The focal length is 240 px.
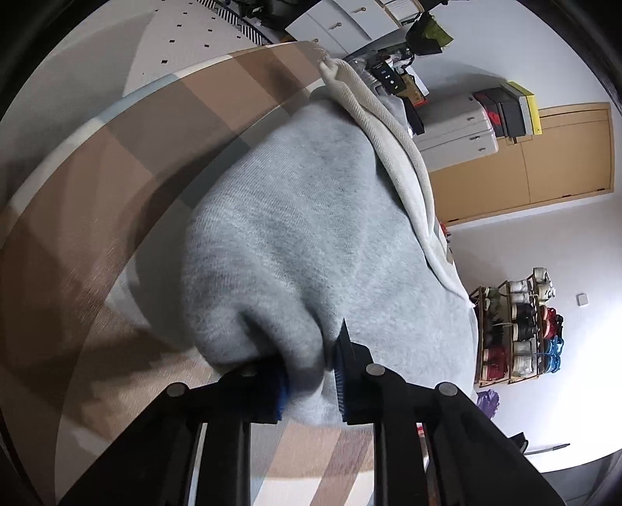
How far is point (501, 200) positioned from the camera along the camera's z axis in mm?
1548

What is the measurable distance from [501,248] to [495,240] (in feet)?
0.328

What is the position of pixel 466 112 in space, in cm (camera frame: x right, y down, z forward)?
(75.8, -76.0, 81.5)

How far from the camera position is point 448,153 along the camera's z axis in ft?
3.429

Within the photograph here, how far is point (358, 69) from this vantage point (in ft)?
2.255

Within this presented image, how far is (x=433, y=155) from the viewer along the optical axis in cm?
109.9

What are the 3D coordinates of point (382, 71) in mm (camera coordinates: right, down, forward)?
(271, -753, 667)

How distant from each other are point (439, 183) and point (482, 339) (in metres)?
1.265

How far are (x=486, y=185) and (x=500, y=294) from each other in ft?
3.035

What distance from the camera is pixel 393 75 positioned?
67.7cm

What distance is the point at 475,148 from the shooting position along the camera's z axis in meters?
0.946

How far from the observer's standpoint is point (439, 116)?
3.048ft

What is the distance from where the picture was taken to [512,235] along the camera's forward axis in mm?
1472

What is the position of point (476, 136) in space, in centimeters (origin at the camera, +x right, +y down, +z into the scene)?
(85.0, -67.5, 88.5)

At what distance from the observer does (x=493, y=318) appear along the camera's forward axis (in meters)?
1.155
